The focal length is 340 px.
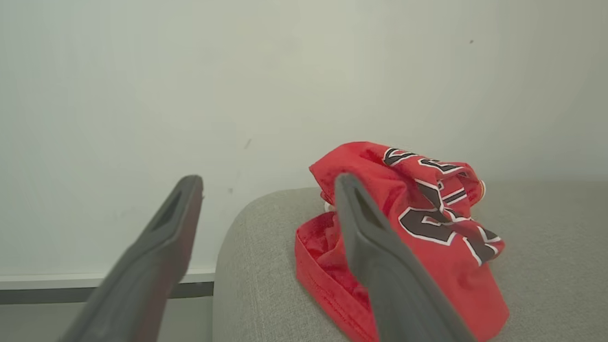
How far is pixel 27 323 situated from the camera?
0.560 m

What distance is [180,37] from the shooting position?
482mm

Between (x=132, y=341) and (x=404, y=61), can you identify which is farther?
(x=404, y=61)

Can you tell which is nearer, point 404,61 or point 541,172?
point 404,61

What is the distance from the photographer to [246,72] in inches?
20.59

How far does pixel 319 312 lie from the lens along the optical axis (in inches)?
10.87

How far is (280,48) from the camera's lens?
520 mm

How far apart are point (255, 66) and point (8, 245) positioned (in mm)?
540

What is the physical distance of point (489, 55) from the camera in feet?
1.954

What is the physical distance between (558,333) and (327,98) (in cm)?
42.7

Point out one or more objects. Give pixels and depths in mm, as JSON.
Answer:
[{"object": "jersey", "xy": [425, 225], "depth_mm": 265}]

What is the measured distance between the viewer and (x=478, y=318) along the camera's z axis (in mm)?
233

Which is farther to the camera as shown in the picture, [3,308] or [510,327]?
[3,308]

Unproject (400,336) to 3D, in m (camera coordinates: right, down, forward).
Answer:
(0.019, 0.033, 0.066)

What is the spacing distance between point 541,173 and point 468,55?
33.3cm

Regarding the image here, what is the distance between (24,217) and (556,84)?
0.991 m

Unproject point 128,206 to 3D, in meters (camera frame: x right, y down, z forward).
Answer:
(-0.311, 0.063, 0.568)

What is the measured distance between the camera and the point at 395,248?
0.272ft
